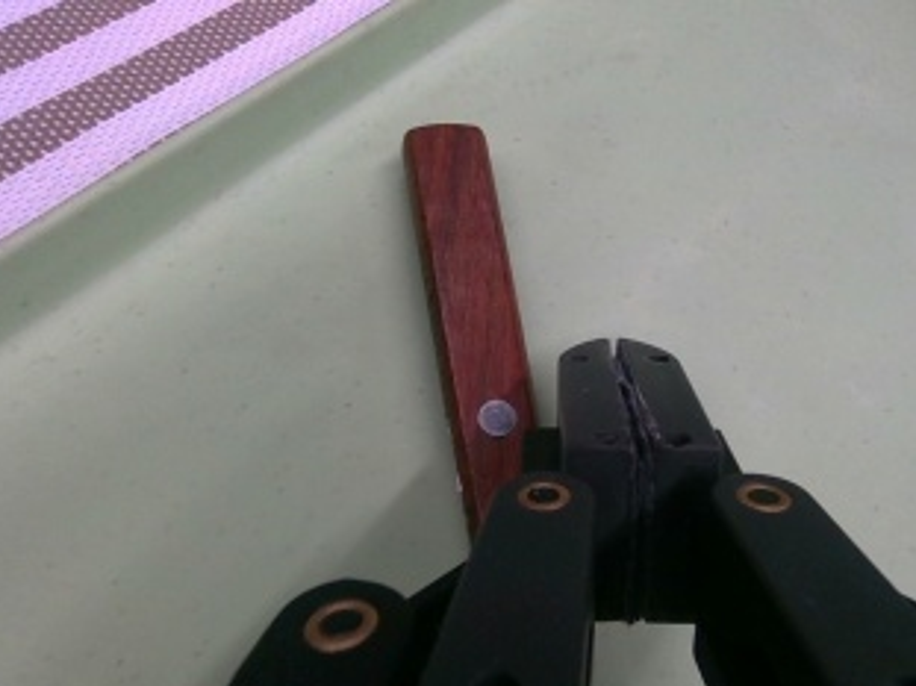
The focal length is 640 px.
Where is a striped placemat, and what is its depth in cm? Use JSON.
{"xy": [72, 80], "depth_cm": 13.2}
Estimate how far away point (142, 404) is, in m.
0.104
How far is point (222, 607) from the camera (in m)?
0.094
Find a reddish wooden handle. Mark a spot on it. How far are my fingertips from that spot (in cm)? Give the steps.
Where the fingertips would meet: pixel (611, 396), depth ~ 11.4 cm
Reddish wooden handle: pixel (472, 301), depth ~ 11.3 cm
Forward = object depth - fingertip depth = 11.3 - 11.4 = -0.1 cm
Right of the fingertips ~ -2.4 cm
Down from the fingertips ~ -1.7 cm
Straight-line distance = sqrt(forward**2 + right**2 + down**2) = sqrt((-0.1)**2 + (-2.4)**2 + (-1.7)**2) = 2.9 cm
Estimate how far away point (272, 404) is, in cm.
10.8
